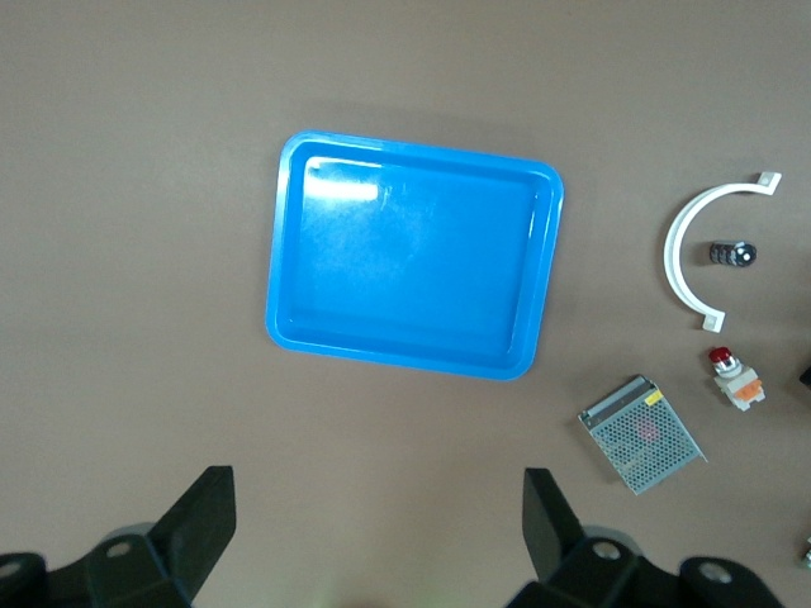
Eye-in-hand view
[request] Horizontally speaking, does the capacitor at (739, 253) need to move left or right to be in the middle of the image?
[reply] left
[request] Does the width of the blue tray at (412, 252) fall short of 77 centimeters?
[reply] yes
[request] To end up at the capacitor, should the blue tray at (412, 252) be nudged left or right?
[reply] right
